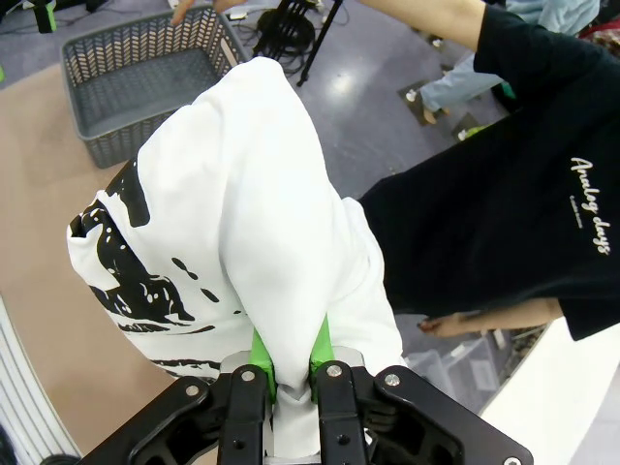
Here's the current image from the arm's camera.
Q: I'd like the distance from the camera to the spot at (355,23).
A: roughly 215.0 centimeters
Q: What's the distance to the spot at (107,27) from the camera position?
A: roughly 44.9 centimeters
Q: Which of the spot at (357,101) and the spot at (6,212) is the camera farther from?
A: the spot at (357,101)
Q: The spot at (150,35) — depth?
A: roughly 52.9 centimeters
